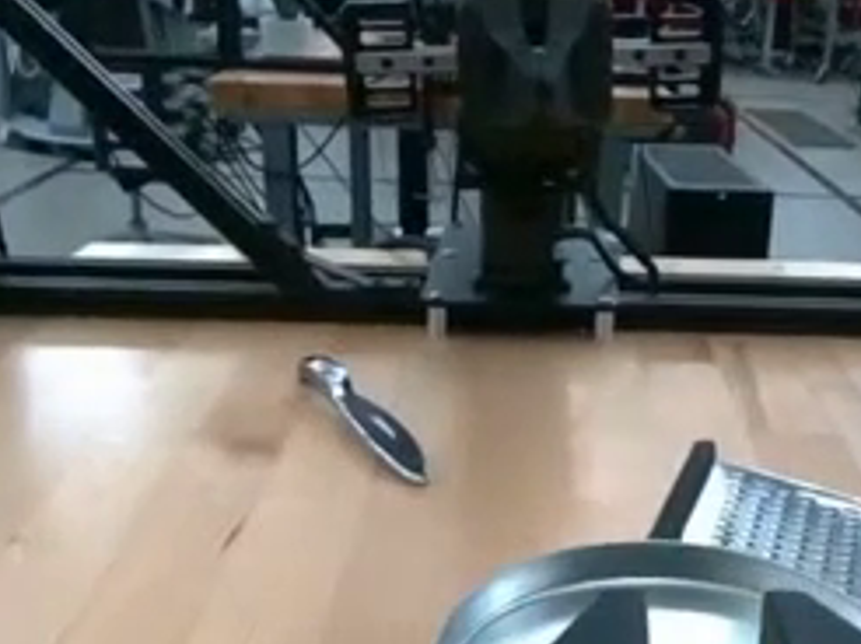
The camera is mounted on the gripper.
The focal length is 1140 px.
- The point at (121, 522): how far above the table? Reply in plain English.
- It's 0.0 inches up.
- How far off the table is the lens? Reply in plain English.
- It's 9.5 inches up.
